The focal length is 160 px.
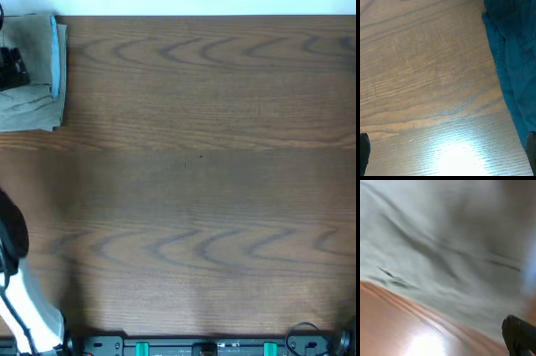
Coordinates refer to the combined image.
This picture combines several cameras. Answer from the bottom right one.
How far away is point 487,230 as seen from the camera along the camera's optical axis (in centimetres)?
23.5

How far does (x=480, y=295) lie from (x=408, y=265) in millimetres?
119

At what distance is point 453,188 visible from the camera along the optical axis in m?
0.240

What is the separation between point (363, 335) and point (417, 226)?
0.724 feet

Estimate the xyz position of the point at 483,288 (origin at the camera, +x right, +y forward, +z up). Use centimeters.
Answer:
(5.0, 23.7, -2.9)

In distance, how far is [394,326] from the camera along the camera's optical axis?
271 millimetres

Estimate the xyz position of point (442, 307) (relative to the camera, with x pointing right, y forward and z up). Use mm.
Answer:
(-10, 264, -66)

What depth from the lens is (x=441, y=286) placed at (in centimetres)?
24.8

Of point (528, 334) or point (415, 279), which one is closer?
point (528, 334)

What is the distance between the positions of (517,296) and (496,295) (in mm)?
28

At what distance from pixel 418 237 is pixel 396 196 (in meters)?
0.077

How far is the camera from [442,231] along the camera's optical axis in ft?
0.794

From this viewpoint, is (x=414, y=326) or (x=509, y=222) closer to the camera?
(x=509, y=222)

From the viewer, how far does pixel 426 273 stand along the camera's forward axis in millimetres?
247

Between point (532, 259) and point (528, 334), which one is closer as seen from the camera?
point (528, 334)

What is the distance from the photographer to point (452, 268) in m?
0.242

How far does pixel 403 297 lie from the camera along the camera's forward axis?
27.2 centimetres
